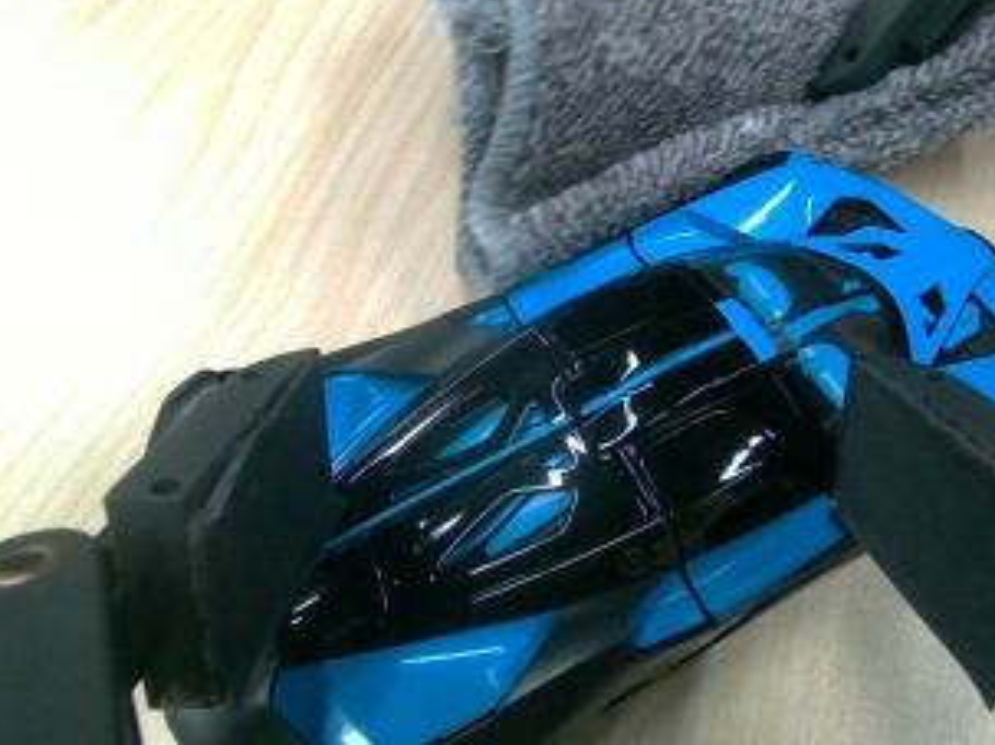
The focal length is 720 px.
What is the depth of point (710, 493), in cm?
8.8
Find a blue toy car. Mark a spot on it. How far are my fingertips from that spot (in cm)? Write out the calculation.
Where the fingertips would meet: at (573, 398), depth ≈ 11.4 cm
Blue toy car: at (582, 441), depth ≈ 8.9 cm
Ahead = object depth − fingertip depth = 8.9 − 11.4 = -2.5 cm
Right of the fingertips ≈ -0.1 cm
Down from the fingertips ≈ 0.4 cm
Distance = √(ahead² + right² + down²) = √((-2.5)² + (-0.1)² + 0.4²) = 2.5 cm
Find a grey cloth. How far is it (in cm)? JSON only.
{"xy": [635, 60], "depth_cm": 12.5}
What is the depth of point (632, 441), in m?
0.089
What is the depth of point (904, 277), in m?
0.112
